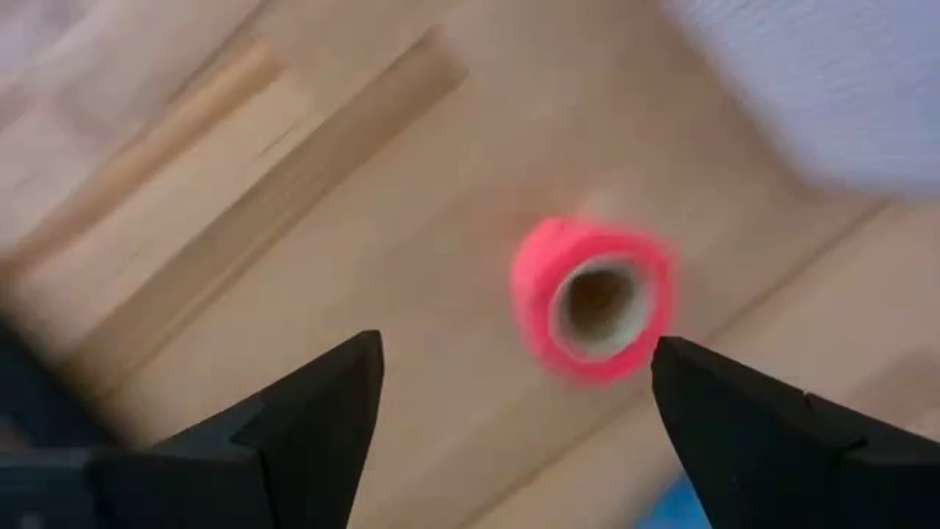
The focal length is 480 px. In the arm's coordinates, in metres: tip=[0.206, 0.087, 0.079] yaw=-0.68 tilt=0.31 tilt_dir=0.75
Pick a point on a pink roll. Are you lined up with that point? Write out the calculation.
Pink roll: at (592, 271)
Spot straight below the gripper: (492, 308)
Error right in the picture ≈ 0.038 m
Error up in the picture ≈ 0.014 m
Picture right, in the arm's axes = (cos(yaw), sin(yaw)) = (cos(-0.68), sin(-0.68)) = (0.778, -0.629)
Picture up, in the arm's axes = (-sin(yaw), cos(yaw)) = (0.629, 0.778)
Move = error right · picture right + error up · picture up = 0.038 · (0.778, -0.629) + 0.014 · (0.629, 0.778) = (0.038, -0.013) m
Target = tip + move = (0.206, 0.087) + (0.038, -0.013) = (0.244, 0.074) m
Length of the move = √(0.038² + (-0.013)²) = 0.040 m
Lined up (within 0.02 m)? 0.040 ≥ 0.02, so no
